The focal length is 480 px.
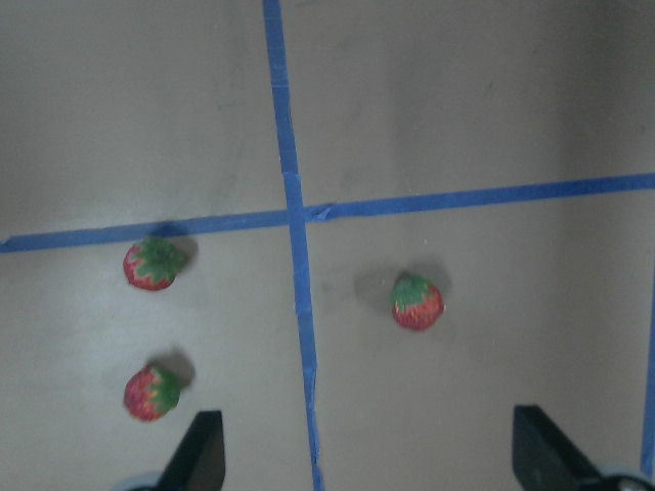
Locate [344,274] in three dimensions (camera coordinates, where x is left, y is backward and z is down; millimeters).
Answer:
(-10, -301, 17)

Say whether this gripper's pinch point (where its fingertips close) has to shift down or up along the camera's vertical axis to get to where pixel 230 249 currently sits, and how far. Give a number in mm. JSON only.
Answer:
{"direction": "up", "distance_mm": 57}

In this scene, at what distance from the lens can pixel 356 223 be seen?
11.58 inches

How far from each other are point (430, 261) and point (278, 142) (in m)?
0.12

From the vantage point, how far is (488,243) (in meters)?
0.30

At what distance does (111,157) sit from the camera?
27.8 centimetres

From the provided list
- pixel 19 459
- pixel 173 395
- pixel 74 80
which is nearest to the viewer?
pixel 74 80

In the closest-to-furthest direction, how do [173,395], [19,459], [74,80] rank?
[74,80]
[173,395]
[19,459]

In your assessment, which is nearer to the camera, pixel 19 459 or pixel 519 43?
pixel 519 43

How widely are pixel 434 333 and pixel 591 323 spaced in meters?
0.11

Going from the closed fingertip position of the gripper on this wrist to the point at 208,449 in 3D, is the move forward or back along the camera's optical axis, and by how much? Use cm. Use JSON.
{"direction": "back", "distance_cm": 3.3}

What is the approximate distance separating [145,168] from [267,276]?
0.10 m

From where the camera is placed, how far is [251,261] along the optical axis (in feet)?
0.97

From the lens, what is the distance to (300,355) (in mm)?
311

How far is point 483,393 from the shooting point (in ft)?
1.06

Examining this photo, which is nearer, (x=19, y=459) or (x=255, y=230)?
(x=255, y=230)

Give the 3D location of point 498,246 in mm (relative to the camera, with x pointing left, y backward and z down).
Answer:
(-108, -301, -1)

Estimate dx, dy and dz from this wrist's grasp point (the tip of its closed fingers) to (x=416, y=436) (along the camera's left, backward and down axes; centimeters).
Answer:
(-4.8, -16.7, 7.3)

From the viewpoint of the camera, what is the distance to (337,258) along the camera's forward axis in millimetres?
298

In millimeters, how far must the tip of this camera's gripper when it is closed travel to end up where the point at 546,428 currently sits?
58

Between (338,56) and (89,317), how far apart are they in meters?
0.22

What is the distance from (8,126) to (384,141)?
0.22m

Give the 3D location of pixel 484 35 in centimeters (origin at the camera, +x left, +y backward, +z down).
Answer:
(-9.0, -27.4, -12.3)

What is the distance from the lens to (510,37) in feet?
0.90

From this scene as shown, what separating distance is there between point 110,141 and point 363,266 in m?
0.17

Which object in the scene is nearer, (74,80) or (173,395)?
(74,80)

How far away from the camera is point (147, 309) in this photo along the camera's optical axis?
0.30 m
